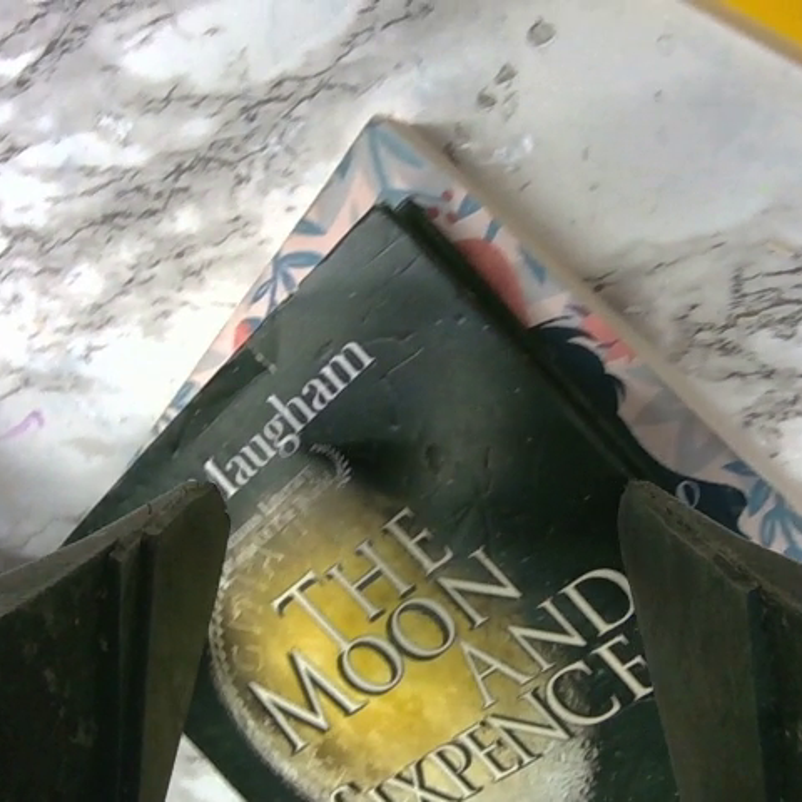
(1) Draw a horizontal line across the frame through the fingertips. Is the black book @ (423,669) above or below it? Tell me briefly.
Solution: The black book @ (423,669) appears below the fingertips in the frame.
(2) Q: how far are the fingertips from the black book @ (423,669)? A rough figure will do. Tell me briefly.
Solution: Distance is 2 inches.
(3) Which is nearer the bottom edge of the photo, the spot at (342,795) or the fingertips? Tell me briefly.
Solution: The spot at (342,795) is nearer the bottom of the photo than the fingertips.
